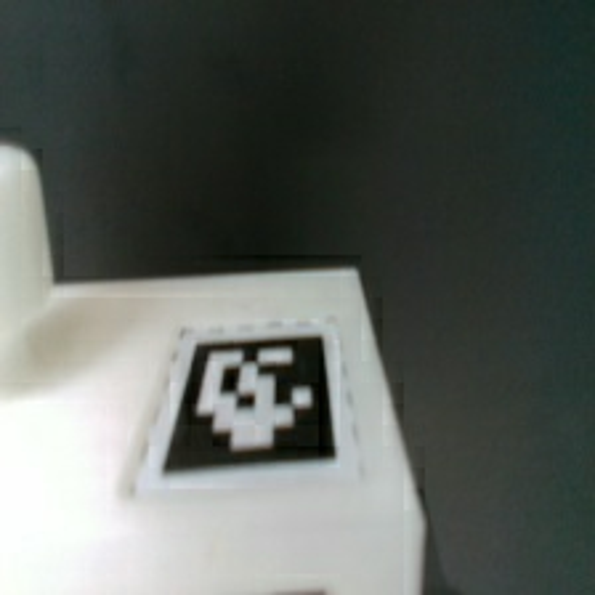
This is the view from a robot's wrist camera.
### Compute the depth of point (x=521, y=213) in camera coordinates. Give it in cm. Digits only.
13.2

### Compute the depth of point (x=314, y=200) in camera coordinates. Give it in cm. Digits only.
13.1

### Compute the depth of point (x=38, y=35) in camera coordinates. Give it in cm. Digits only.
12.2

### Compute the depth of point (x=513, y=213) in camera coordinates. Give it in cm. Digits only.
13.2

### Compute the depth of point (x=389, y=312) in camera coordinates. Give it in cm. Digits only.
13.9

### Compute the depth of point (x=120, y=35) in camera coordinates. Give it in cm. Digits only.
12.2

